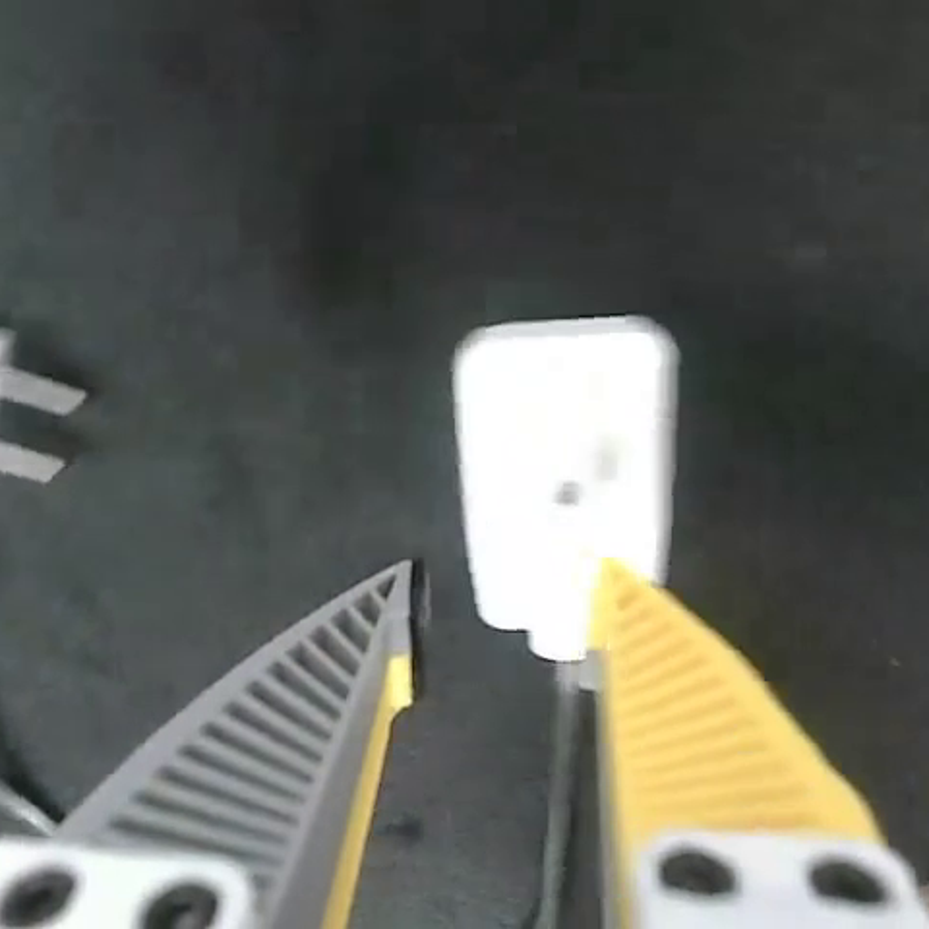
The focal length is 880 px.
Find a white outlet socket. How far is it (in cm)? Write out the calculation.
Pixel: (564, 465)
Edge pixels: (461, 489), (670, 489)
Apparent size = 670 - 461 = 209 px
Physical size: about 3.8 cm
Distance = focal length * physical size / apparent size = 880 * 3.8 / 209 = 16.0 cm
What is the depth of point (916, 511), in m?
0.159
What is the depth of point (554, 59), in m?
0.139
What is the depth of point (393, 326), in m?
0.153
